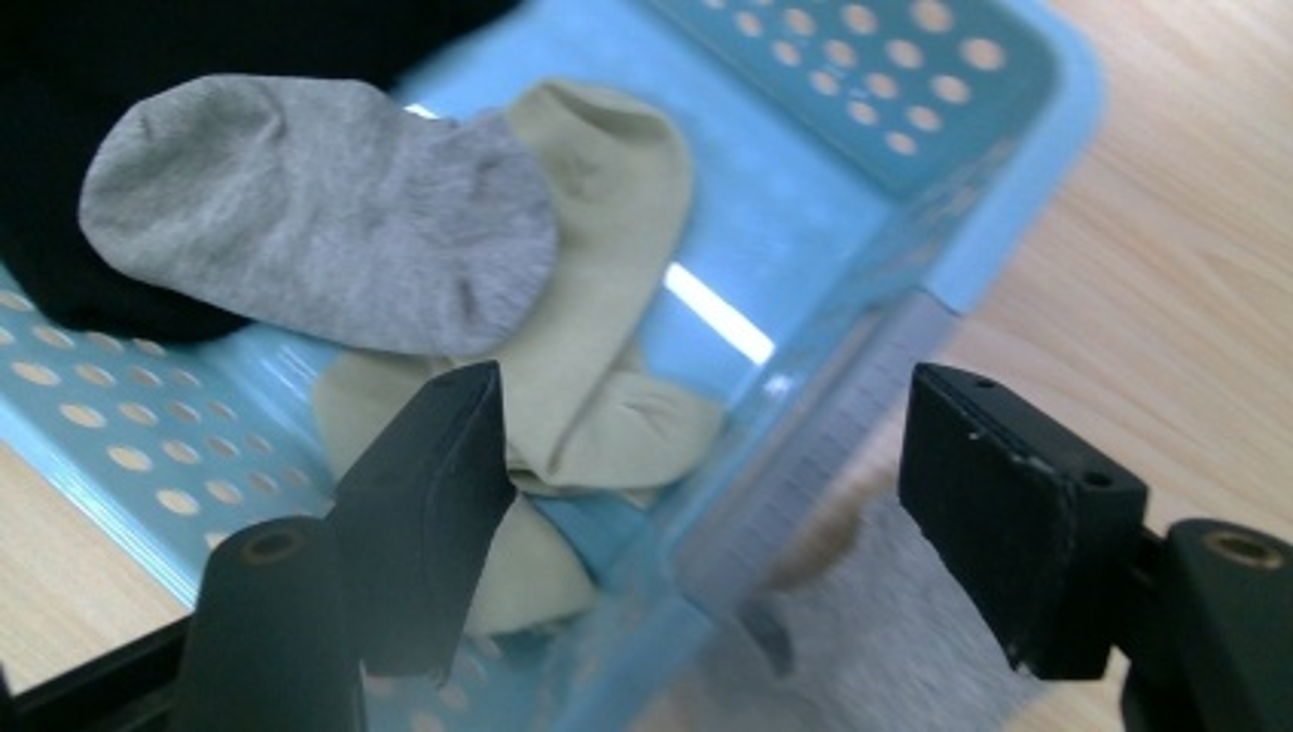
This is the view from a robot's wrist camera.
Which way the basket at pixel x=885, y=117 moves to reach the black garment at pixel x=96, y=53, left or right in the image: left.
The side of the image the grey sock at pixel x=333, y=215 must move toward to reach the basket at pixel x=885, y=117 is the right.
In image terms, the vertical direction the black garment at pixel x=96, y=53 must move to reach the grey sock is down.
